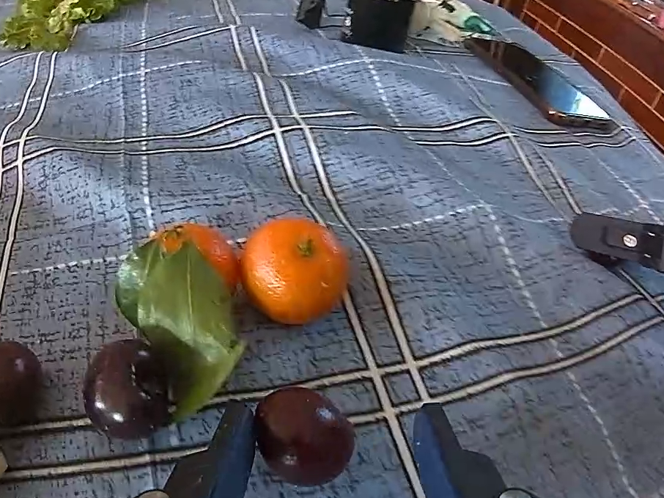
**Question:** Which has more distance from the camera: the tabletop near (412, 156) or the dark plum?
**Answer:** tabletop

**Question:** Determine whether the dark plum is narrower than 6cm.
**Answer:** Yes

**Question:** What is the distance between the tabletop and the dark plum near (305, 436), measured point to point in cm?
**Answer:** 16.9

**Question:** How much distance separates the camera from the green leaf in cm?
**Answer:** 12.9

